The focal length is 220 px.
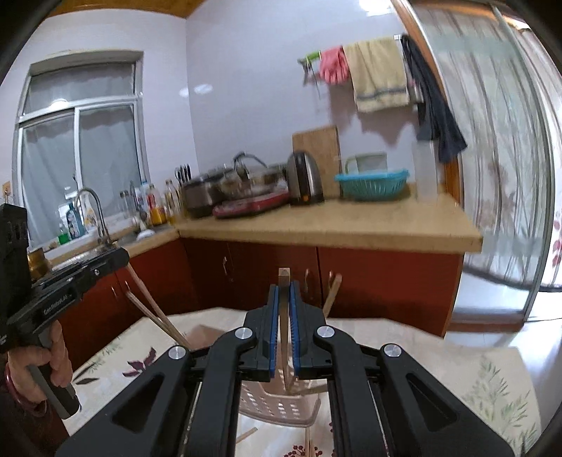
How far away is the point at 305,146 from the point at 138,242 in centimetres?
93.5

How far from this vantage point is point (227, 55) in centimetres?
110.9

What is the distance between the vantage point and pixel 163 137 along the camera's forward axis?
135.0cm

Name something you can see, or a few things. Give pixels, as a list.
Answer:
- flowered tablecloth (491, 386)

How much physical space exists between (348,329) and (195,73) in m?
2.046

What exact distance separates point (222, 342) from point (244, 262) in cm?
68.2

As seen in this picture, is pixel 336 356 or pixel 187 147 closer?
pixel 336 356

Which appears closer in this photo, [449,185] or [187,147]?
[449,185]

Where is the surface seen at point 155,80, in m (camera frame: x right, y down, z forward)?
(-1.042, -1.274, 1.171)

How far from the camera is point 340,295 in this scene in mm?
562

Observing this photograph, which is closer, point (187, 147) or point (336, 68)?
point (336, 68)

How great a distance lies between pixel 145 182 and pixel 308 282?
1415mm

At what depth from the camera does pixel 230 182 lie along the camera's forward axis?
2.957ft

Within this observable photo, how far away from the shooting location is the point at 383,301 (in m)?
0.493

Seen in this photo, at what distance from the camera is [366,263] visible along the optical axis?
19.20 inches

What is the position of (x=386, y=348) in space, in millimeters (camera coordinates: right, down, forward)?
(38, 42, 66)

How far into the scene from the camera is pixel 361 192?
73.9 centimetres

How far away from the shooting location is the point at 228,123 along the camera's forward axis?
1.310 metres
